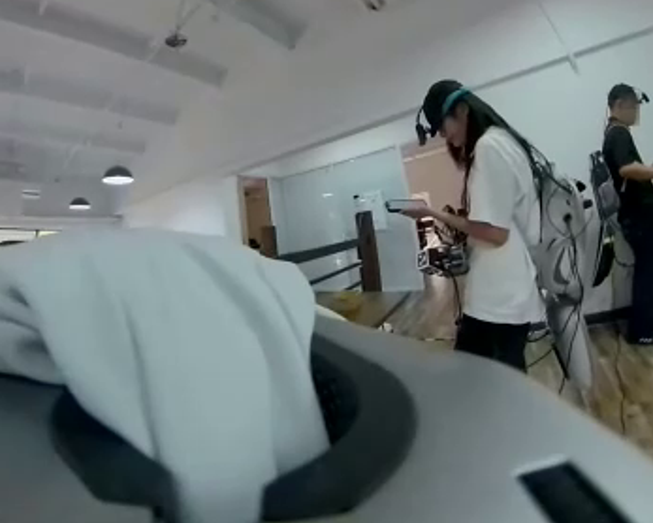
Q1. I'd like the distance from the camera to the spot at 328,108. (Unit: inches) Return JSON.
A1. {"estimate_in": 117.1}

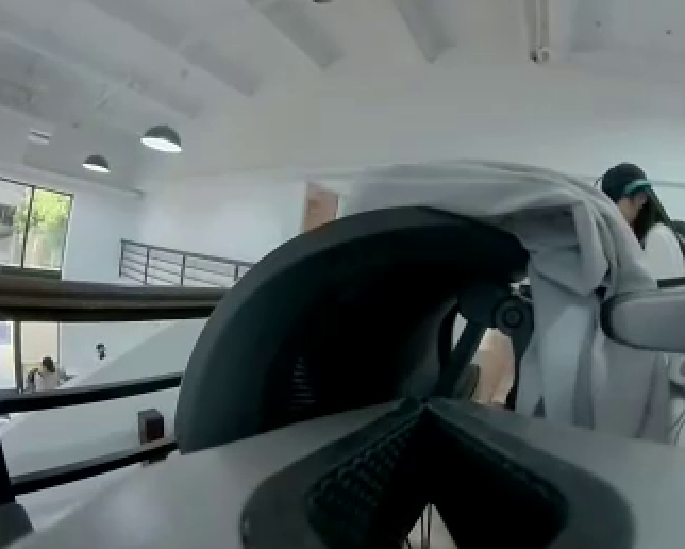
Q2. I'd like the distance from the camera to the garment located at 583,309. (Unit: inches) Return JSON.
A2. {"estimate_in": 5.4}

